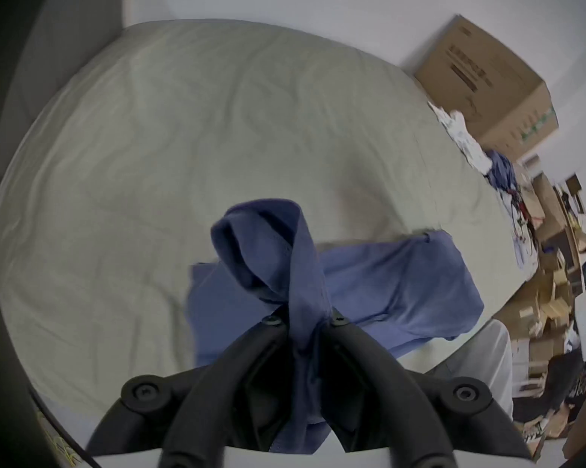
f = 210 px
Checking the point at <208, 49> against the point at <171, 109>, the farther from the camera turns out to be the point at <208, 49>.
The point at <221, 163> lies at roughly 29.9 cm from the camera.
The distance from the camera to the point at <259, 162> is 31.9 cm.
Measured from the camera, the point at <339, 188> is 34.3 cm away.
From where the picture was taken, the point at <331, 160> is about 36.3 cm away.
